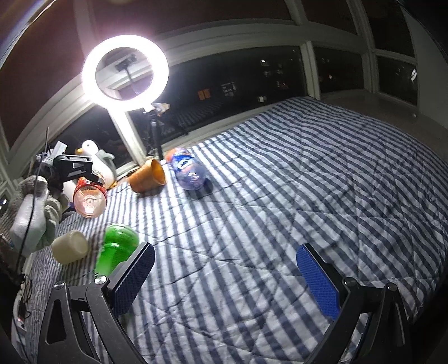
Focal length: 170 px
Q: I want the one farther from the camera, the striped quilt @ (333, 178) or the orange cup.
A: orange cup
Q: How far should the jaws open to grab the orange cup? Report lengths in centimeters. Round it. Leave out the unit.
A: 6
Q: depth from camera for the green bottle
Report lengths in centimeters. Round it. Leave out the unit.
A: 24
